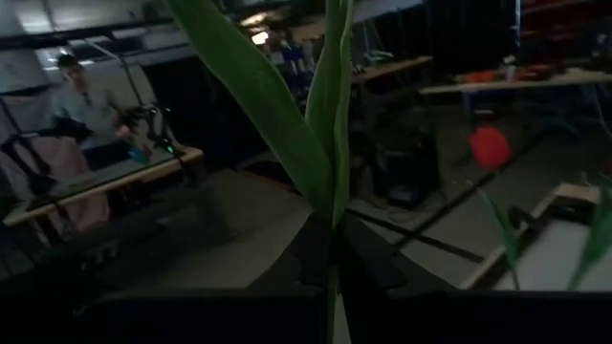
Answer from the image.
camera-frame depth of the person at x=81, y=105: 9.1 feet
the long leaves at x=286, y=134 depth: 0.3 feet
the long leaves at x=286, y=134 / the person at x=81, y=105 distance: 11.3 feet
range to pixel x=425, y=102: 14.5 feet
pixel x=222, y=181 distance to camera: 14.8 feet
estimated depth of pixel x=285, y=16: 15.6 feet
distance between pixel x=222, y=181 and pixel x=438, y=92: 10.1 feet
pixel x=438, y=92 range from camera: 10.3 feet
